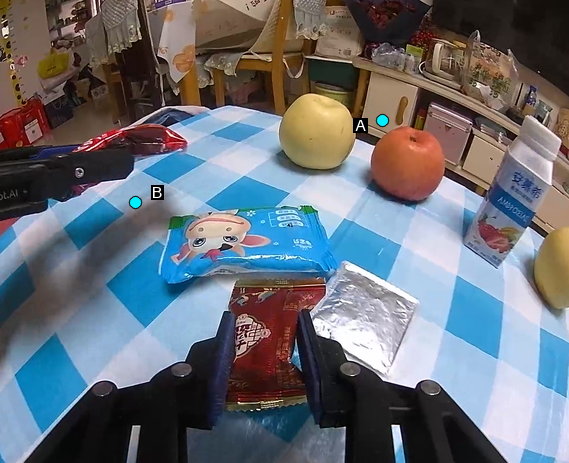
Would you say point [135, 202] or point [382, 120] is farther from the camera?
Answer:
It would be point [382, 120].
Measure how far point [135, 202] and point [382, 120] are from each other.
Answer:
1263 mm or so.
